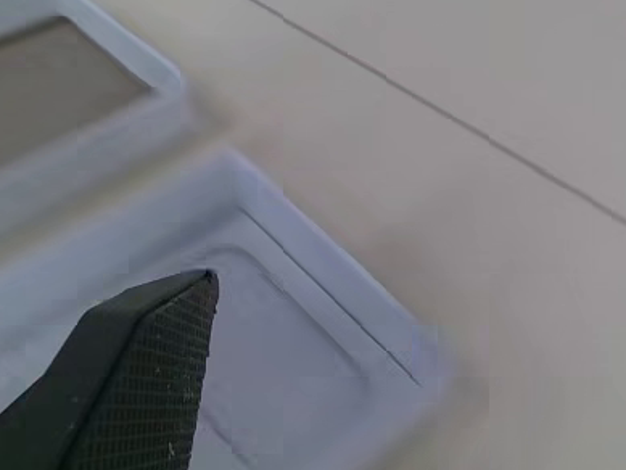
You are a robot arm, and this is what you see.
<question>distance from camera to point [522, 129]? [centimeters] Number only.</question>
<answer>25.6</answer>
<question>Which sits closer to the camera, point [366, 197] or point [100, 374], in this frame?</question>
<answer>point [100, 374]</answer>
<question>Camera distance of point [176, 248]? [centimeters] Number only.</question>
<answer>22.2</answer>
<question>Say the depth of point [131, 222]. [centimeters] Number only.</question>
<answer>21.3</answer>
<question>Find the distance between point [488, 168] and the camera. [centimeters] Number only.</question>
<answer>24.2</answer>
